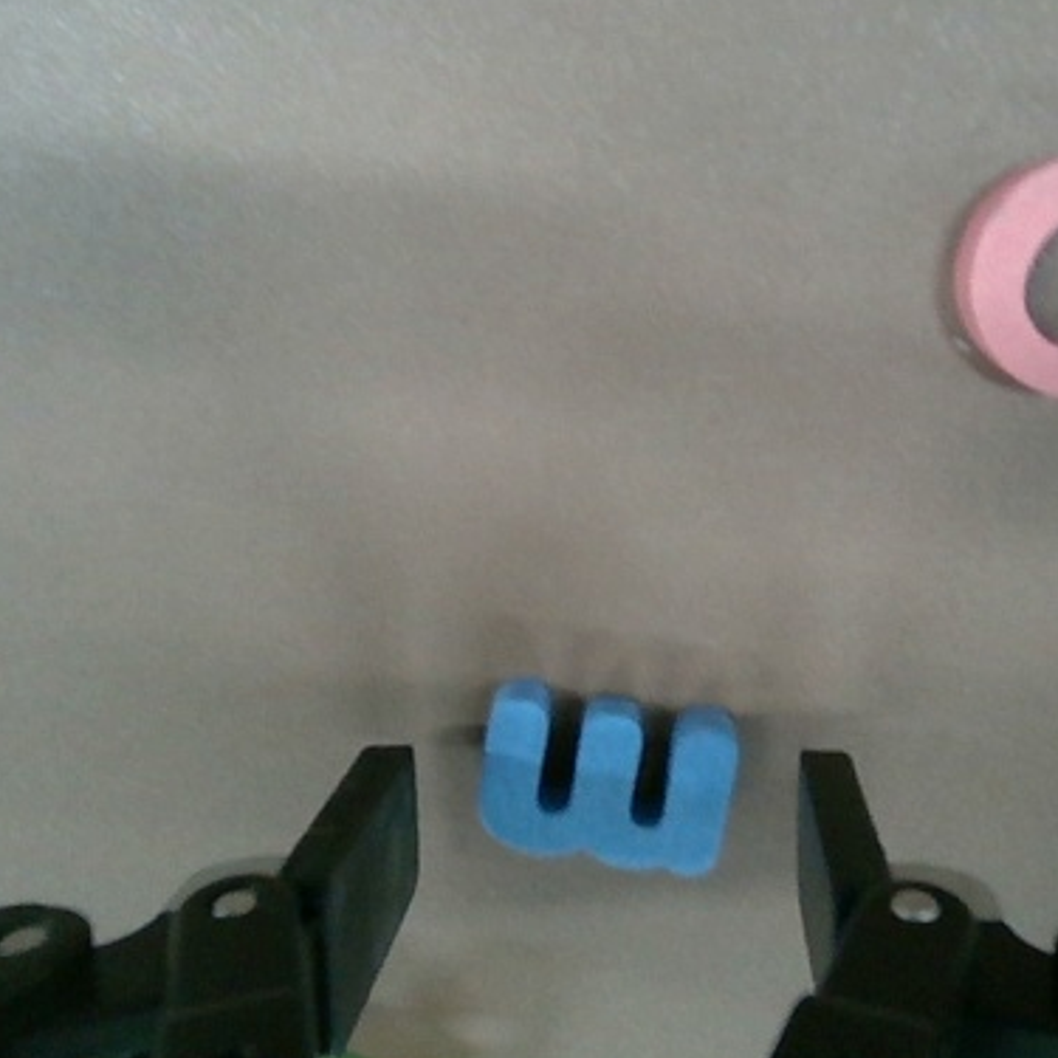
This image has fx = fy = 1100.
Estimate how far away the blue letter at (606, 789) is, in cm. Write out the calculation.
Real size ≈ 2.2 cm
Endpoints: (597, 855), (620, 702)
Size in pixels = √((620 − 597)² + (855 − 702)²) = 155 px
Distance = focal length × real size ÷ size in pixels = 1100 × 2.2 ÷ 155 = 15.6 cm
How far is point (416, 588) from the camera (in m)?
0.157
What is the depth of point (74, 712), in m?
0.159
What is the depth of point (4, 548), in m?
0.153
